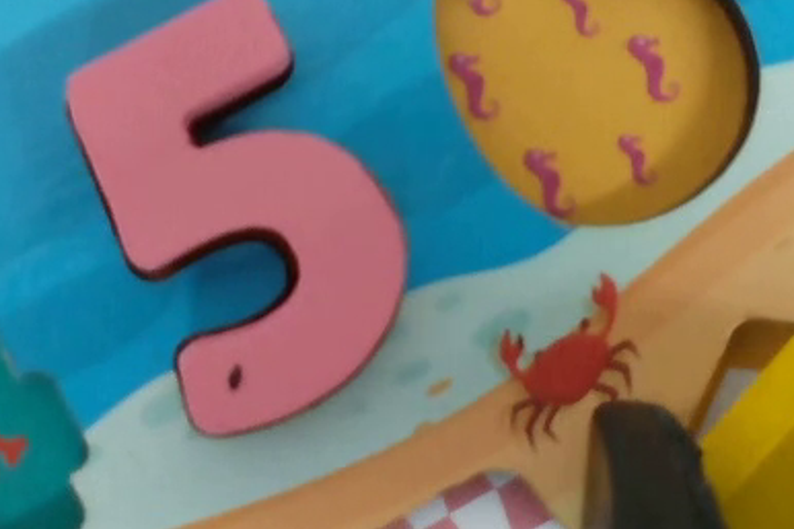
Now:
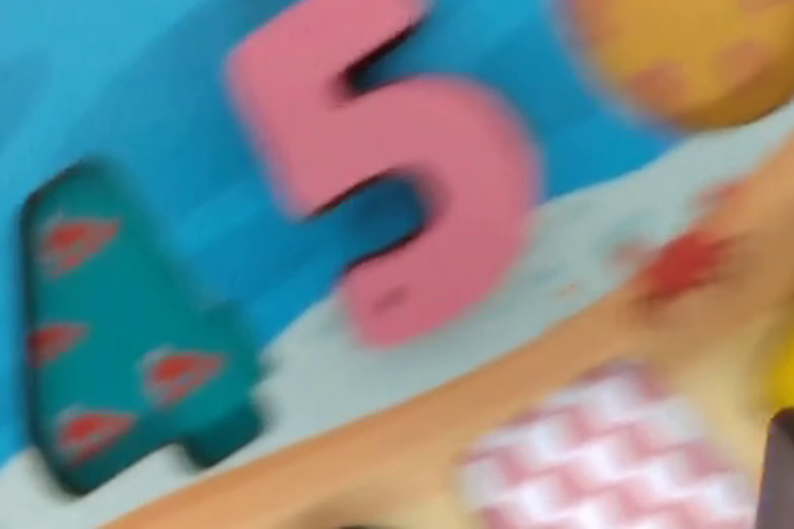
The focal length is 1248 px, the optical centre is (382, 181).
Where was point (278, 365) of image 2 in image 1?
[93, 456]
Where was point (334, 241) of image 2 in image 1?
[169, 315]
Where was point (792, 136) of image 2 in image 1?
[691, 238]
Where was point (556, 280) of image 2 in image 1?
[423, 378]
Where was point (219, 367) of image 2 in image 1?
[18, 452]
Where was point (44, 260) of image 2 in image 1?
out of view
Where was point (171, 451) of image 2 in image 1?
out of view
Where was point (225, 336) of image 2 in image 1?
[30, 415]
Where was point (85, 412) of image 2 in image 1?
out of view
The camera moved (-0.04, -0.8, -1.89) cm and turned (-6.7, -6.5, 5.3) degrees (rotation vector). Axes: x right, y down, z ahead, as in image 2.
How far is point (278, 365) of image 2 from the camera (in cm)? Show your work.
Match in image 1: (93, 456)
Lens distortion: small
Without the rotation = (93, 456) rotated by (6.7, 6.5, -5.3) degrees = (262, 321)
Shift in y = 321 - 365 = -44 px
Pixels from centre = 321 - 181 = 140 px
Depth = (focal length × move down - pixels from centre × move ahead) / shift = (1248 × (-0.8) - 140 × (-1.89)) / (-44) = (-998.4 - (-264.6)) / (-44) = -733.8 / (-44) = 16.7 cm
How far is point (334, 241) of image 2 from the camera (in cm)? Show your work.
Match in image 1: (169, 315)
Lens distortion: small
Without the rotation = (169, 315) rotated by (6.7, 6.5, -5.3) degrees = (320, 180)
Shift in y = 180 - 241 = -61 px
Pixels from centre = 180 - 181 = -1 px
Depth = (focal length × move down - pixels from centre × move ahead) / shift = (1248 × (-0.8) - (-1) × (-1.89)) / (-61) = (-998.4 - 1.89) / (-61) = -1000.29 / (-61) = 16.4 cm
